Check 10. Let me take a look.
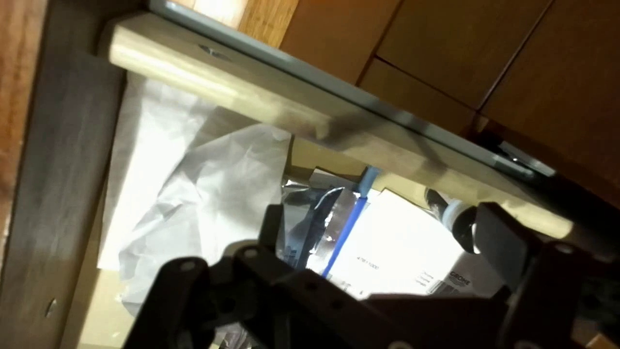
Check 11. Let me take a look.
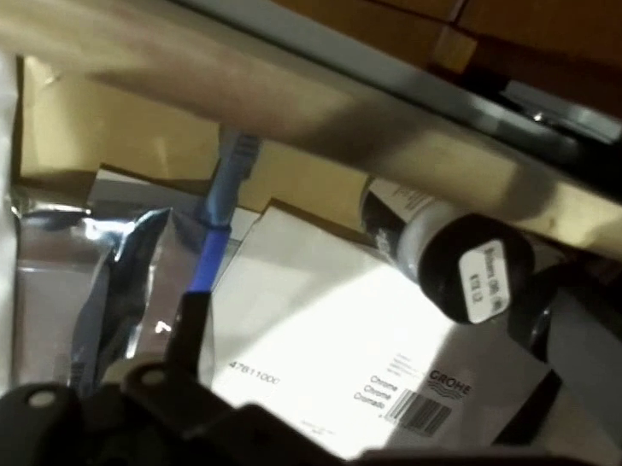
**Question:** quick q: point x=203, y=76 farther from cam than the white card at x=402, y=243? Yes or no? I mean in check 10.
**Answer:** No

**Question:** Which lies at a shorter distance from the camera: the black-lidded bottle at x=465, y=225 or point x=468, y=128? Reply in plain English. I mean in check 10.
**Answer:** In the depth comparison of the black-lidded bottle at x=465, y=225 and point x=468, y=128, the closer one is the black-lidded bottle at x=465, y=225.

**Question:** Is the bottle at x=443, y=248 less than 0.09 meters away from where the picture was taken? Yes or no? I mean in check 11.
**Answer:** No

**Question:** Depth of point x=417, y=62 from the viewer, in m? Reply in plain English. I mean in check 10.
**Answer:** Point x=417, y=62 is at a depth of 0.345 meters.

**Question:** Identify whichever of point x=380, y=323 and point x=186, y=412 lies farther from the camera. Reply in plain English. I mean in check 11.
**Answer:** Of point x=380, y=323 and point x=186, y=412, the more remote from the camera is point x=380, y=323.

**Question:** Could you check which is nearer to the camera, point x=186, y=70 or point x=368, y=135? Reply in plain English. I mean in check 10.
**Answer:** In the comparison between point x=186, y=70 and point x=368, y=135, the closer to the camera is point x=186, y=70.

